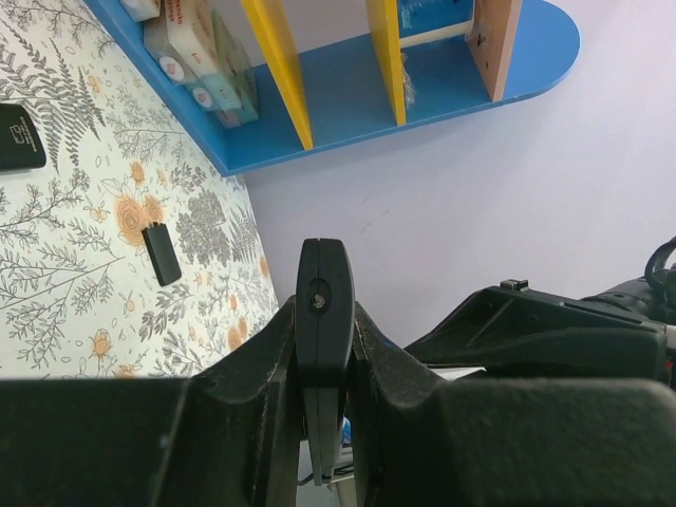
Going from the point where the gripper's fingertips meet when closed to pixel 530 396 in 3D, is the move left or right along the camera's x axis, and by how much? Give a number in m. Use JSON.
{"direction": "right", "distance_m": 0.018}

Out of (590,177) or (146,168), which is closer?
(146,168)

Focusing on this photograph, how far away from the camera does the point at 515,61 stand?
563 millimetres

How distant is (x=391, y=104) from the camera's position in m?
0.57

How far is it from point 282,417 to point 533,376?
0.631 feet

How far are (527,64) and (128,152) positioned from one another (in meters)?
0.52

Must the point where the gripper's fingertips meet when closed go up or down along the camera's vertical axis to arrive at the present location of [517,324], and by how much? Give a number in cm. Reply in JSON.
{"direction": "down", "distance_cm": 2.1}

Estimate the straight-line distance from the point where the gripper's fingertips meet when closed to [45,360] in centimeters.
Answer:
19.9

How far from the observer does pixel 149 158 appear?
0.42 meters

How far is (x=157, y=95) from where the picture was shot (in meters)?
0.47

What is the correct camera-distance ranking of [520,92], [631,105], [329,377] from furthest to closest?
[631,105]
[520,92]
[329,377]

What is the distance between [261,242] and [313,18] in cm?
39.1

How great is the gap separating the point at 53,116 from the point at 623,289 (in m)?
0.42

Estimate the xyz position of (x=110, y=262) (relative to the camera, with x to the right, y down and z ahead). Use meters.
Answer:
(-0.172, 0.004, 0.324)

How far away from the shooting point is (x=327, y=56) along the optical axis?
658mm

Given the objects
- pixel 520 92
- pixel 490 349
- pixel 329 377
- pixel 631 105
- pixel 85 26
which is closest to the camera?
pixel 329 377

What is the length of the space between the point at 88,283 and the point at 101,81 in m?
0.19

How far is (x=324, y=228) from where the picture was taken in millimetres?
774

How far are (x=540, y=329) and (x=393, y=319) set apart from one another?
575 millimetres

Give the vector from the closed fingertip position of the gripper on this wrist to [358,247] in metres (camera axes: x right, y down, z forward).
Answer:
(0.055, -0.036, 0.627)

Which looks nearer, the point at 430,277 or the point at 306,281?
the point at 306,281

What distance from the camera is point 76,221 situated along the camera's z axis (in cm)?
29.7

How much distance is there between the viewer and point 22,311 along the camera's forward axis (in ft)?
0.78

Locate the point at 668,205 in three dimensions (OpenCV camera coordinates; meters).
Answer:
(0.592, -0.091, 0.715)

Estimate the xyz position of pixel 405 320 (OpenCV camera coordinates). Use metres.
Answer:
(0.146, 0.122, 0.801)

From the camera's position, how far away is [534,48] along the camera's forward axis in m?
0.57

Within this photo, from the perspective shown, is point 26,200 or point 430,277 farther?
point 430,277
